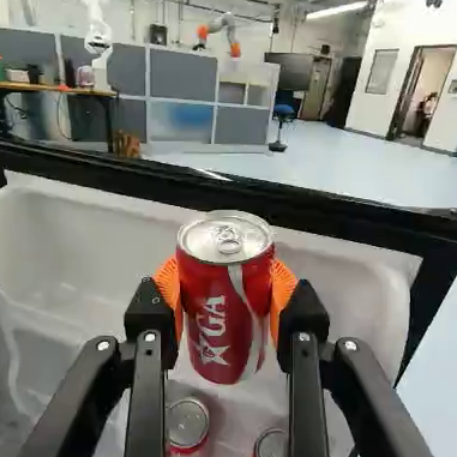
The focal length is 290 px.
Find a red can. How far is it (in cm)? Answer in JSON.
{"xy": [233, 323], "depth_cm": 16.1}
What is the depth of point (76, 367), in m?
0.111
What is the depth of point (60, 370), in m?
0.326
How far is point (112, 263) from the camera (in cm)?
30.4
